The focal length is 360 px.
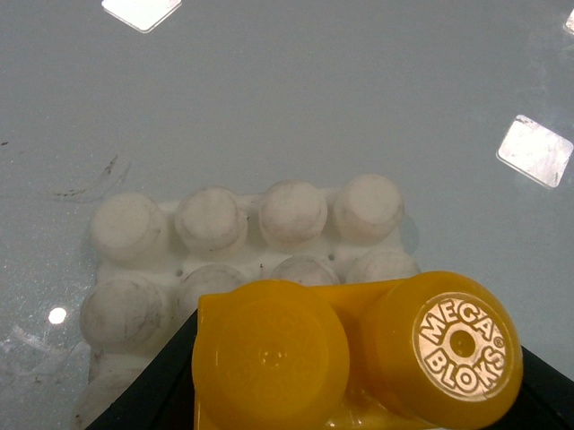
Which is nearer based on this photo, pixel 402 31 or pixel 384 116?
pixel 384 116

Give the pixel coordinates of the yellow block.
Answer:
(354, 344)

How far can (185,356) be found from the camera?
7.5cm

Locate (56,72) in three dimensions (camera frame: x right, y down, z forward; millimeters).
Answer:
(-117, -75, 180)

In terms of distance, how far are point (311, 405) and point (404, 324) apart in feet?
0.070

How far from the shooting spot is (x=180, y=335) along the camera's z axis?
0.081 meters

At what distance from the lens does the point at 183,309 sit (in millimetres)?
115

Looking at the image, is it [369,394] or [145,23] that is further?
[145,23]

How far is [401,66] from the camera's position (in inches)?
8.20

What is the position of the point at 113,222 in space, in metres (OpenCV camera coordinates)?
(-0.062, 0.001, 0.127)

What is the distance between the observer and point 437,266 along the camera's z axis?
0.163 metres

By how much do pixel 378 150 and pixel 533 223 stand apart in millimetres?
86

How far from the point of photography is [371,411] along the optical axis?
6.9 cm

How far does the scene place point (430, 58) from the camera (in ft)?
0.701

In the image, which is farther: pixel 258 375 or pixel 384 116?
pixel 384 116

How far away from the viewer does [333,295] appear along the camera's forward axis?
7.5 centimetres

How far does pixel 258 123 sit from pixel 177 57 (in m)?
0.060

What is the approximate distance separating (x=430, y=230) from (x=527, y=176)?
0.070 metres
